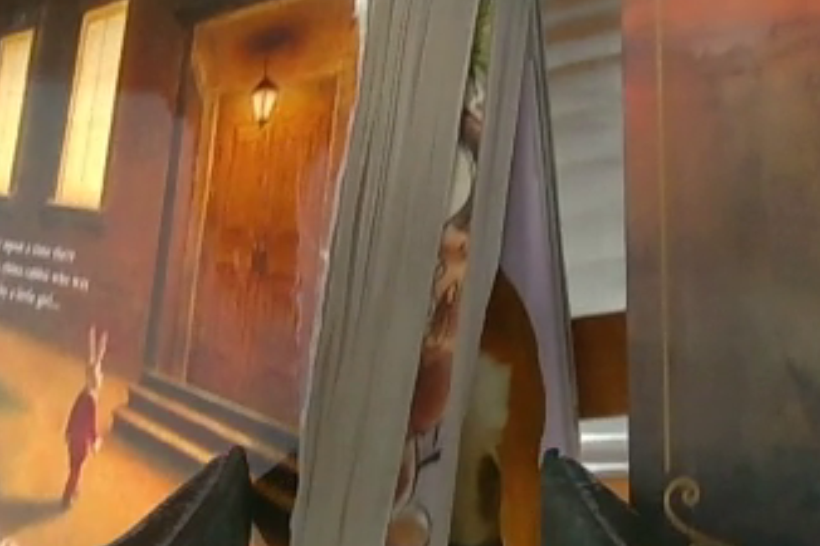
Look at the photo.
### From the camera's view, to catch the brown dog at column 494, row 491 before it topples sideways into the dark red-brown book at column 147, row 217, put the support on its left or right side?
left

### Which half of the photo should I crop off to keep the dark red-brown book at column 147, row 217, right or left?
right

